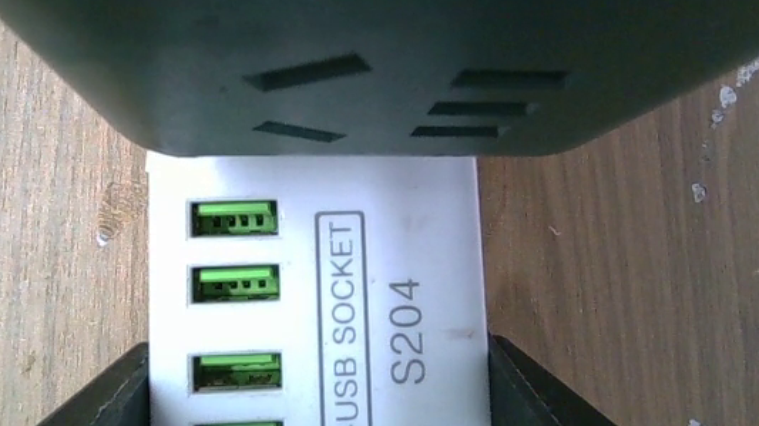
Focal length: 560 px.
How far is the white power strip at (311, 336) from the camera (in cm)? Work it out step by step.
True size ≈ 4.9 cm
Edge pixels: (149, 337), (485, 335)
Size in pixels = √((485 − 149)² + (337 − 335)²) = 336 px
Depth = focal length × true size ÷ size in pixels = 560 × 4.9 ÷ 336 = 8.2 cm
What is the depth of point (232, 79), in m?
0.05
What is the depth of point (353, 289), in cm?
7.9
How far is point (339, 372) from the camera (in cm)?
7.8
